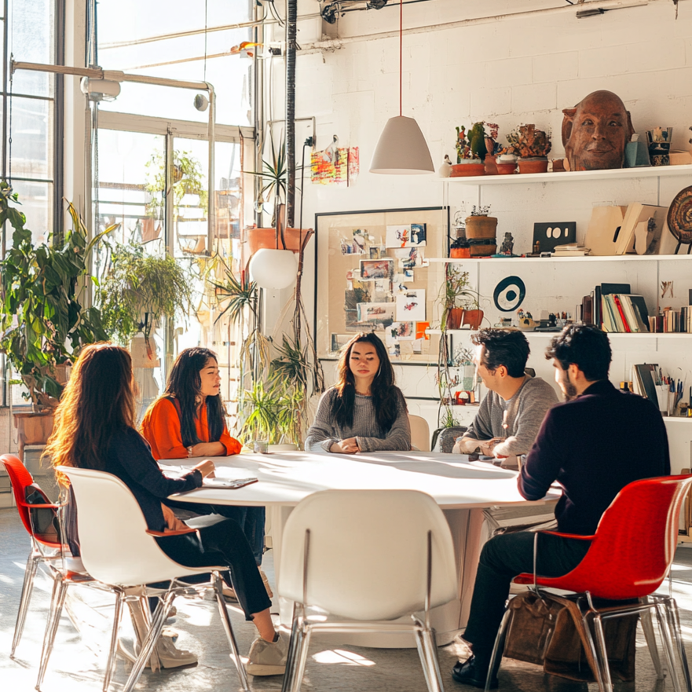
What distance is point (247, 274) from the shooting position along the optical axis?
26.2 ft

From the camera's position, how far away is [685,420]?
6079 mm

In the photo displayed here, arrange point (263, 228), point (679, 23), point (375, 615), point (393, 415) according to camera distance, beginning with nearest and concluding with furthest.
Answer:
1. point (375, 615)
2. point (393, 415)
3. point (679, 23)
4. point (263, 228)

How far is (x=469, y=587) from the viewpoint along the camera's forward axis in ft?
14.2

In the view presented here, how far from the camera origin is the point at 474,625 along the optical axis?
3741mm

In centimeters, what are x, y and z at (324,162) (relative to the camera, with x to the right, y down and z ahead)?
(-16, -133, 791)

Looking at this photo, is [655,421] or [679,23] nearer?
[655,421]

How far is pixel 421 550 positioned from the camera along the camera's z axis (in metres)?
3.08

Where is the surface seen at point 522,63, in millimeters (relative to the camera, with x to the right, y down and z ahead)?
(1124, -1799, 6921)

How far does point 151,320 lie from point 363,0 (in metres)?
2.69

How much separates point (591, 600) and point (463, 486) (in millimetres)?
575

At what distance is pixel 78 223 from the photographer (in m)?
6.98

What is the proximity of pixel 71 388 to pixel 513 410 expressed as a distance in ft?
6.28

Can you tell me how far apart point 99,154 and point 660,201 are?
379 centimetres

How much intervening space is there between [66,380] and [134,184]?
166 cm

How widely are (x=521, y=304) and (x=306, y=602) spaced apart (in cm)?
410

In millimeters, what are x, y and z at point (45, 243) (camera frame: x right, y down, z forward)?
(-1982, -673, 7117)

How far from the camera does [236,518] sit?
461 cm

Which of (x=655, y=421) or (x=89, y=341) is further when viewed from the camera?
(x=89, y=341)

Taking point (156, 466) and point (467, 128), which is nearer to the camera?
point (156, 466)

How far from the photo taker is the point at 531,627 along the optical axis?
3.91 meters

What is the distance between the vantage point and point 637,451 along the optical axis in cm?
353

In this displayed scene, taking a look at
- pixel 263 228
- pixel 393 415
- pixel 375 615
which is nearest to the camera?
pixel 375 615
